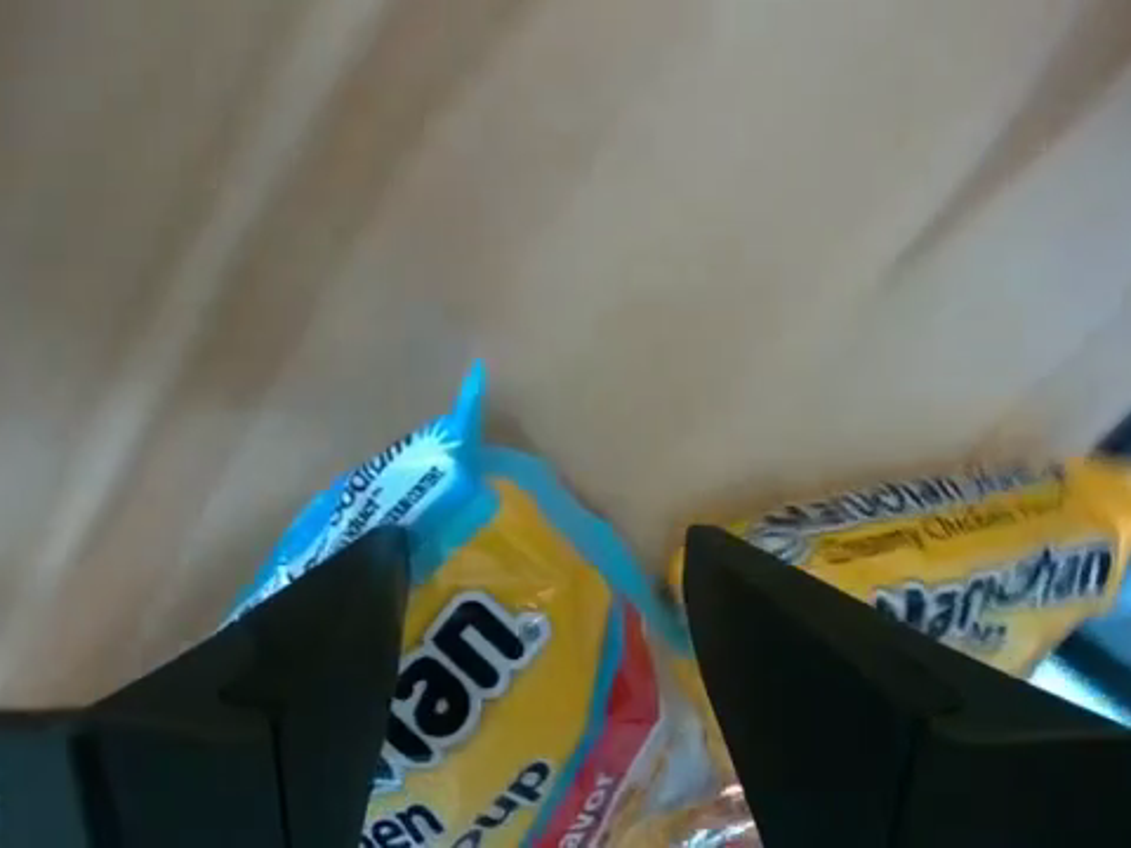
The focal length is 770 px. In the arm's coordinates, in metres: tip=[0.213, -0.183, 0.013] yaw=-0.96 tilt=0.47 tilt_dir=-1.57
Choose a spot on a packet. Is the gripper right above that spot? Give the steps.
Packet: at (536, 729)
Going straight down, the gripper lands at: (556, 563)
Offset right in the picture ≈ -0.006 m
Offset up in the picture ≈ -0.021 m
Picture right, in the arm's axes = (cos(yaw), sin(yaw)) = (cos(-0.96), sin(-0.96)) = (0.574, -0.819)
Picture up, in the arm's axes = (-sin(yaw), cos(yaw)) = (0.819, 0.574)
Move = offset right × picture right + offset up × picture up = -0.006 × (0.574, -0.819) + (-0.021) × (0.819, 0.574) = (-0.021, -0.007) m
New position = tip + move = (0.213, -0.183) + (-0.021, -0.007) = (0.192, -0.190) m
Distance to move = √((-0.021)² + (-0.007)²) = 0.022 m
Lined up (within 0.02 m)? 0.022 ≥ 0.02, so no
